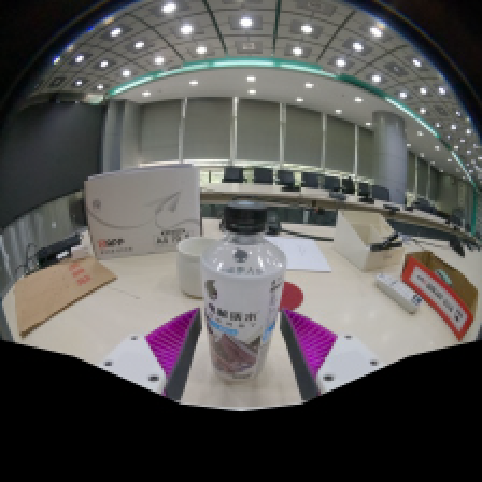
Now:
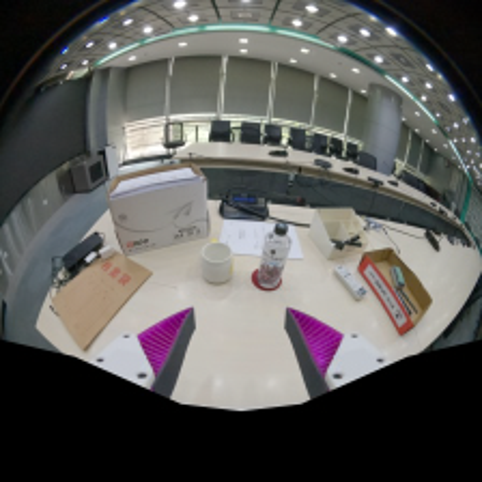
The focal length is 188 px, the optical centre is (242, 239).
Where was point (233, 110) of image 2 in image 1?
[246, 156]
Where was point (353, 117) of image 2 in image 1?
[362, 154]
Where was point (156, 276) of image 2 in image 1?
[120, 282]
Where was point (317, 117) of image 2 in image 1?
[327, 159]
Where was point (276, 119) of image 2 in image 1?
[288, 164]
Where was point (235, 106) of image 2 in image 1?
[248, 152]
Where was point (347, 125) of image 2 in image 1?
[357, 165]
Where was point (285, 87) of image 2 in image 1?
[294, 129]
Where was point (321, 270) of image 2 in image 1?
[358, 282]
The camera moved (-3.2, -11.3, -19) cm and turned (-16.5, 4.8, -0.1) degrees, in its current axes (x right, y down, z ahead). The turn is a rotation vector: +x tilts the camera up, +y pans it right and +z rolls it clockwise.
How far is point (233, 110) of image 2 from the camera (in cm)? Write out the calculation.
In image 1: (246, 156)
Lens distortion: too large to triangulate
Depth ~ 409.9 cm
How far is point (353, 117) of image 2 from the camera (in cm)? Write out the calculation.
In image 1: (362, 154)
Lens distortion: too large to triangulate
Depth ~ 437.7 cm
